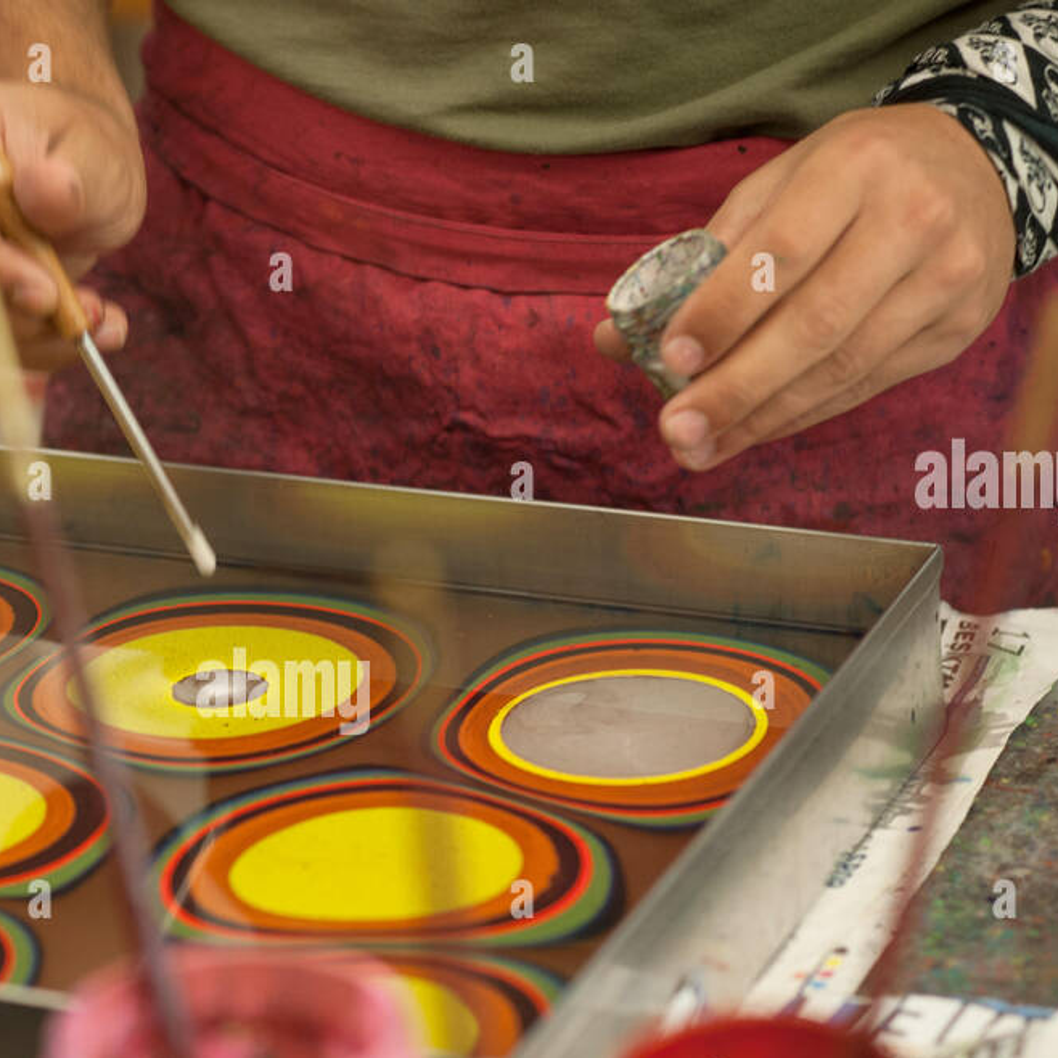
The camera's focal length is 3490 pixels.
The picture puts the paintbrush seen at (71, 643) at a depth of 729 millimetres.
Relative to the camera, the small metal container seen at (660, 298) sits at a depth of 1008 millimetres.
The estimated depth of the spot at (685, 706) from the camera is 1036 millimetres.
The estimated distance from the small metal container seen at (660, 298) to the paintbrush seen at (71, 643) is 337 millimetres.
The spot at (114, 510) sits 1136 millimetres from the camera.
